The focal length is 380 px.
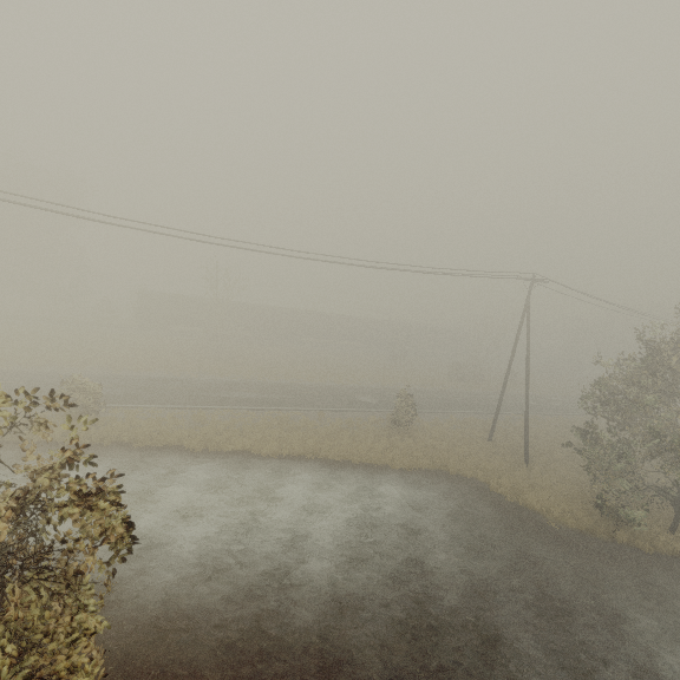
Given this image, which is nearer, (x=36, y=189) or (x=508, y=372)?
(x=508, y=372)

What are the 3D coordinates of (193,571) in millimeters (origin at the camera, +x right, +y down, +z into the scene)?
(-4724, 7498, 12194)

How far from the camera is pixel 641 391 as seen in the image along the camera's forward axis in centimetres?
1591

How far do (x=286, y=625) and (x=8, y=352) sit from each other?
33.8 m

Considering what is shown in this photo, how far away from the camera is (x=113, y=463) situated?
1797 centimetres

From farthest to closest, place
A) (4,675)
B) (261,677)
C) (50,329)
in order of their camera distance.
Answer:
1. (50,329)
2. (261,677)
3. (4,675)

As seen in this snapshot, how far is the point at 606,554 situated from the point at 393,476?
389 inches

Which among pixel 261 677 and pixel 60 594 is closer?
pixel 60 594

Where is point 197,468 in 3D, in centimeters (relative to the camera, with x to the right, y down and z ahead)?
(-697, 633, 1863)

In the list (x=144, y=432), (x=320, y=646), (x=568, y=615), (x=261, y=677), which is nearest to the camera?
(x=261, y=677)

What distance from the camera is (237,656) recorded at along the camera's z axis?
9.61m

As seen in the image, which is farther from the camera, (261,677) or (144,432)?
(144,432)

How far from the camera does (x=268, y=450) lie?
2068 cm

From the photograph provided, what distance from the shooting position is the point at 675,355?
1589cm

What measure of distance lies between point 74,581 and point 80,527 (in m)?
1.48

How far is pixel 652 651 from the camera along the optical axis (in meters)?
11.5

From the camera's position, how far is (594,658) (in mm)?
10993
